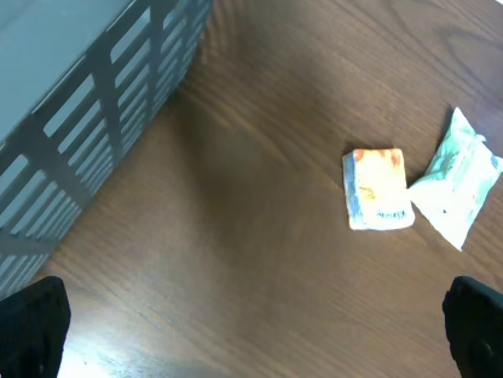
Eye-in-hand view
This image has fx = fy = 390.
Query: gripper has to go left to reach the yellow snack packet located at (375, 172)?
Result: No
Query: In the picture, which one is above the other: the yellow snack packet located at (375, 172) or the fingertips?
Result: In the picture, the yellow snack packet located at (375, 172) is above the fingertips.
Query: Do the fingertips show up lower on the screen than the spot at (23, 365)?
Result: No.
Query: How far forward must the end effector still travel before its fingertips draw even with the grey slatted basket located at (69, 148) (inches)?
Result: Around 3.6 in forward.
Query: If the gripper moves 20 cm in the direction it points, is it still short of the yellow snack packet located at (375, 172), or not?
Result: Yes
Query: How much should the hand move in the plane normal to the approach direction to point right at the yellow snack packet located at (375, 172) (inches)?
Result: Move 4.5 in to the right and 3.9 in down.
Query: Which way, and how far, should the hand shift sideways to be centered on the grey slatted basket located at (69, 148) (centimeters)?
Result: 8.3 cm to the left, approximately.
